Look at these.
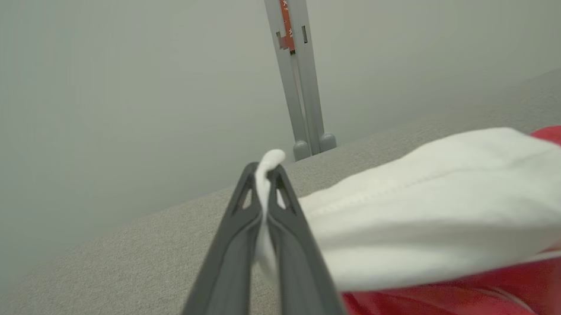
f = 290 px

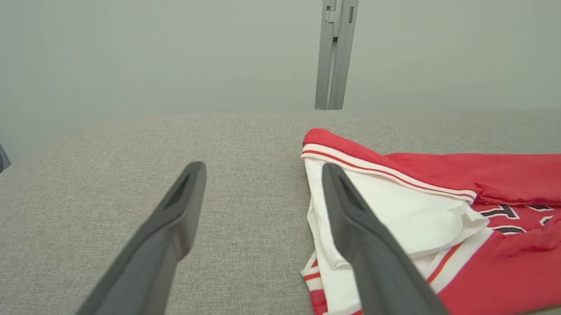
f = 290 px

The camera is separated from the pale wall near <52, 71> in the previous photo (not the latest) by 50 cm.
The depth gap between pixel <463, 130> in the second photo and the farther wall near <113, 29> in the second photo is 24 cm.
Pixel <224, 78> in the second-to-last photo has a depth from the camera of 61 cm.
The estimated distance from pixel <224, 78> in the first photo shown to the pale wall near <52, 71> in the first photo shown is 33 cm.
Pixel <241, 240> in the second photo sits 25 cm from the camera.
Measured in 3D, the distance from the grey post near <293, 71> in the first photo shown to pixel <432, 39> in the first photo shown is 35 cm.
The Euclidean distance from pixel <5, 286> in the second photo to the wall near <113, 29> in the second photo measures 66 cm.
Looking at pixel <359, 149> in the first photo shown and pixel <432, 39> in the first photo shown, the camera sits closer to pixel <359, 149> in the first photo shown.
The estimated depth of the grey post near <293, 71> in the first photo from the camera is 65 cm.
